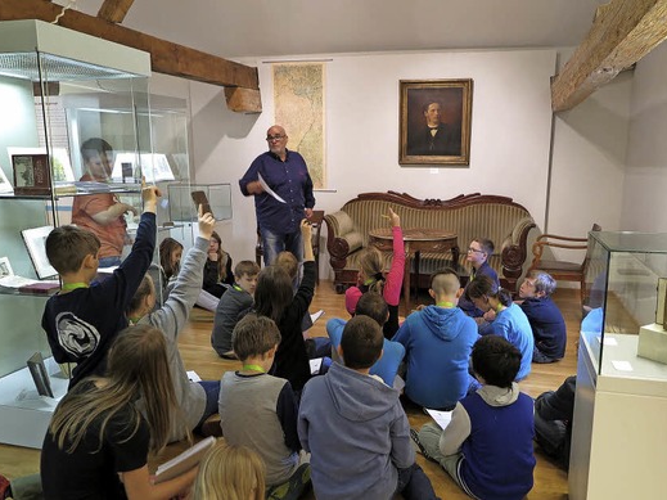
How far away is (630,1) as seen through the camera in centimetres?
267

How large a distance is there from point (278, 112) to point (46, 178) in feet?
14.4

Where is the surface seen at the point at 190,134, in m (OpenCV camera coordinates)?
(-1.89, -1.54, 7.17)

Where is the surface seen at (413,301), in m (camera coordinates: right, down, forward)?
(0.86, 0.55, 5.62)

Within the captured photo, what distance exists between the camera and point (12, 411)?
2.80 meters

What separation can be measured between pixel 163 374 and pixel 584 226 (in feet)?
18.6

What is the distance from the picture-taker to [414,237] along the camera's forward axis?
16.8 ft

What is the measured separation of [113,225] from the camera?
3.10 metres

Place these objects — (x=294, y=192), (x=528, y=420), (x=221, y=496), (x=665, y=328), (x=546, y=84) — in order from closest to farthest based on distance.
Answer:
(x=221, y=496) < (x=665, y=328) < (x=528, y=420) < (x=294, y=192) < (x=546, y=84)

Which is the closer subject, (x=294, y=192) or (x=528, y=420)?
(x=528, y=420)

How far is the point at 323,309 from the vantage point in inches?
212

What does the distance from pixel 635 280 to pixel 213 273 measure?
13.2 feet

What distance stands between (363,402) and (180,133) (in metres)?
5.57

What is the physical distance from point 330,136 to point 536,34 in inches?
104

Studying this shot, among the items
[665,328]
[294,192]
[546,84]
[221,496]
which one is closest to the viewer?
[221,496]

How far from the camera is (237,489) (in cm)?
135

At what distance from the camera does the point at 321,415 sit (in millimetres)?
1872

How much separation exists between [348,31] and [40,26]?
4335 millimetres

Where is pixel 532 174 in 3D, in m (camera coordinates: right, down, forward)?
(2.34, -0.89, 6.10)

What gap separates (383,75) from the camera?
6.37 meters

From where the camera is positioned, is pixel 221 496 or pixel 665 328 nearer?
pixel 221 496

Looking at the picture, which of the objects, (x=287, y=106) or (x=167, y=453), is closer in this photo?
(x=167, y=453)

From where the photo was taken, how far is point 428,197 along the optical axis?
646 cm
